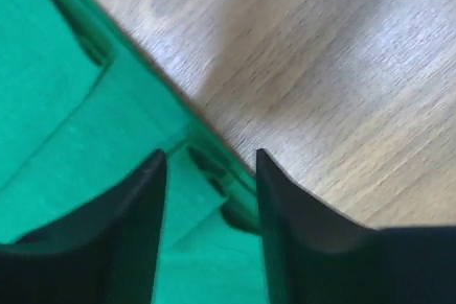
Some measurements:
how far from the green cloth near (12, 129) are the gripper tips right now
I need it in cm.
9.4 cm
